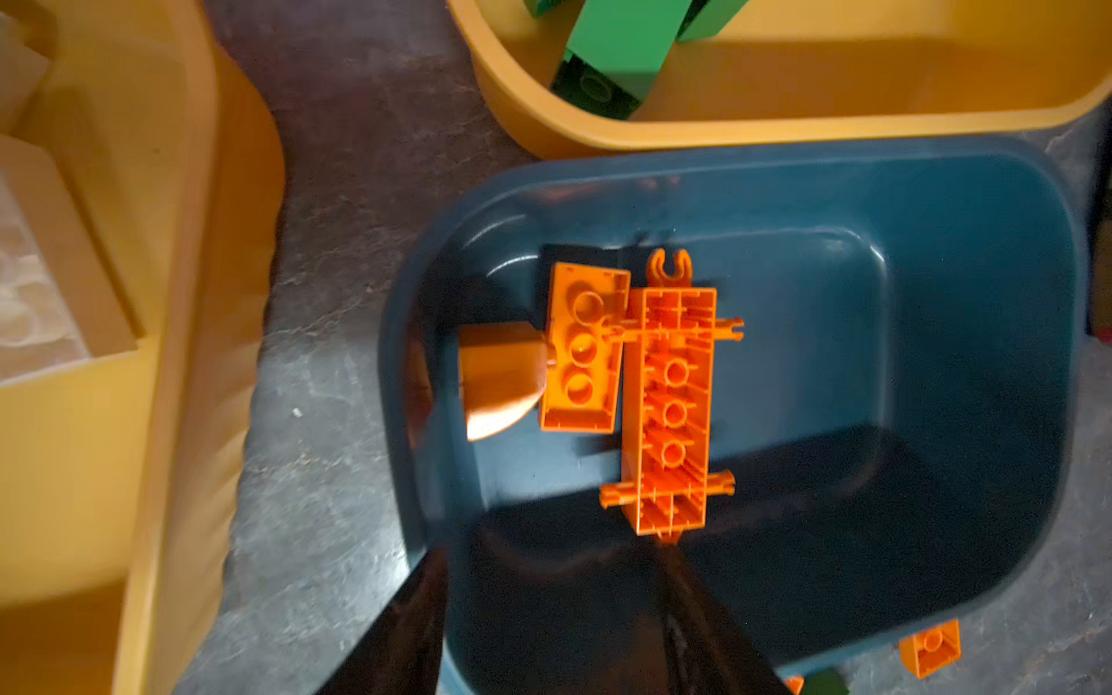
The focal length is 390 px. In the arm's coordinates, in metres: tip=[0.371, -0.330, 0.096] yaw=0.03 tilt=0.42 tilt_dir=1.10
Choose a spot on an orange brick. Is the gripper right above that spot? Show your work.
Orange brick: pixel (580, 350)
Where the gripper would land: (515, 449)
Gap right in the picture ≈ 0.027 m
Gap up in the picture ≈ 0.041 m
Picture right, in the arm's axes = (cos(yaw), sin(yaw)) = (cos(0.03), sin(0.03)) = (1.000, 0.030)
Picture up, in the arm's axes = (-sin(yaw), cos(yaw)) = (-0.030, 1.000)
Move = gap right × picture right + gap up × picture up = 0.027 × (1.000, 0.030) + 0.041 × (-0.030, 1.000) = (0.026, 0.042) m
Goal = tip + move = (0.371, -0.330) + (0.026, 0.042) = (0.397, -0.288) m
Length of the move = √(0.026² + 0.042²) = 0.049 m
Lined up (within 0.02 m)? 0.049 ≥ 0.02, so no
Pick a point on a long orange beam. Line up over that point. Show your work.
Long orange beam: pixel (671, 408)
Where the gripper would land: (515, 449)
Gap right in the picture ≈ 0.066 m
Gap up in the picture ≈ 0.017 m
Picture right, in the arm's axes = (cos(yaw), sin(yaw)) = (cos(0.03), sin(0.03)) = (1.000, 0.030)
Picture up, in the arm's axes = (-sin(yaw), cos(yaw)) = (-0.030, 1.000)
Move = gap right × picture right + gap up × picture up = 0.066 × (1.000, 0.030) + 0.017 × (-0.030, 1.000) = (0.065, 0.019) m
Goal = tip + move = (0.371, -0.330) + (0.065, 0.019) = (0.436, -0.311) m
Length of the move = √(0.065² + 0.019²) = 0.068 m
Lined up already (within 0.02 m)? 0.068 ≥ 0.02, so no
